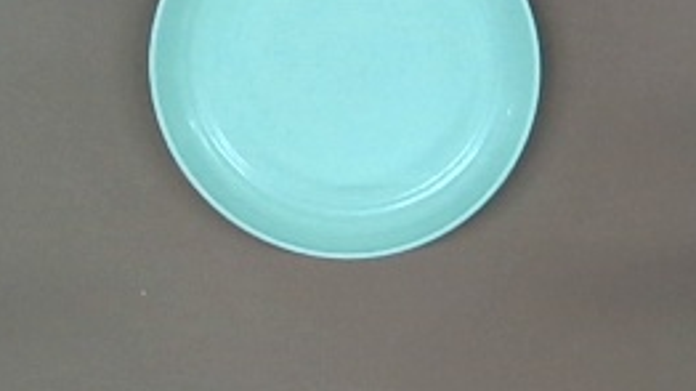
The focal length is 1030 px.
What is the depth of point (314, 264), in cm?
57.8
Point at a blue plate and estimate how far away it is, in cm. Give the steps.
Pixel: (346, 38)
Edges: (150, 66), (537, 66)
Size in pixels = 537 - 150 = 387 px
Real size: about 19.8 cm
Depth = focal length * real size / size in pixels = 1030 * 19.8 / 387 = 52.7 cm
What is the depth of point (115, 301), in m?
0.58
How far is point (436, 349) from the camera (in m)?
0.59
